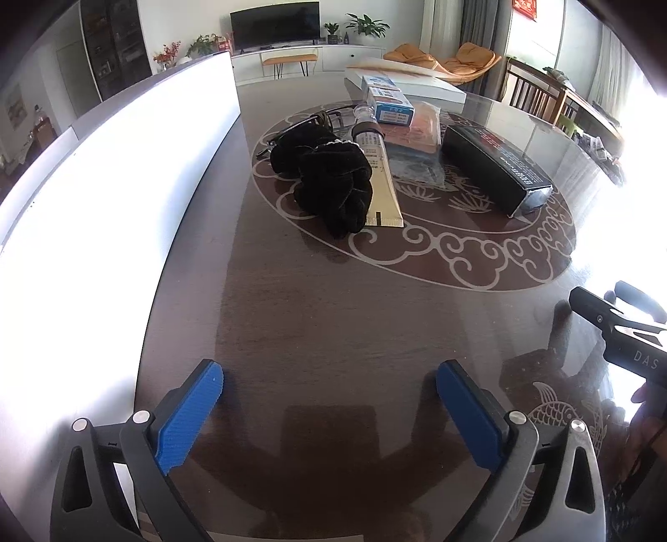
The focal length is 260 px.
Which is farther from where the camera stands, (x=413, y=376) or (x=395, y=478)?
(x=413, y=376)

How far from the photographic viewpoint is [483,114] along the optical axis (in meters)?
0.322

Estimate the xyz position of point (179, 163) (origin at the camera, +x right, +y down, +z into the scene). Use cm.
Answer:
(-11.1, -9.4, 15.4)

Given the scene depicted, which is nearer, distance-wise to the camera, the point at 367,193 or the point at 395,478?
the point at 395,478

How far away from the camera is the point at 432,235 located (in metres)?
0.157

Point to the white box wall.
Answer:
(104, 187)

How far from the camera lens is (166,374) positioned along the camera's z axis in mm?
111

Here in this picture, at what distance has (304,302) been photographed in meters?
0.133

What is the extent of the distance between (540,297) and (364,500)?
0.165m

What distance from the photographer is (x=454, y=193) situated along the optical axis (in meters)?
0.182

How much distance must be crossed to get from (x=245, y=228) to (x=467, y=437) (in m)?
0.168

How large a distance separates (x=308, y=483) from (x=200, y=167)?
242 millimetres

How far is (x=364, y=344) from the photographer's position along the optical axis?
0.398 feet

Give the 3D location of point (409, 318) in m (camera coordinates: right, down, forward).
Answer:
(0.042, 0.016, 0.128)

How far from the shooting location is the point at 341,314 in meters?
0.129

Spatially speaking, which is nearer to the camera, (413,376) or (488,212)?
(413,376)

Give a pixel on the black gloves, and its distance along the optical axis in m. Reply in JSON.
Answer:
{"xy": [329, 179], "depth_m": 0.135}

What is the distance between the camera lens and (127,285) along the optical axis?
0.348 ft

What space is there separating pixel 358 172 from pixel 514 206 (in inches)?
5.21
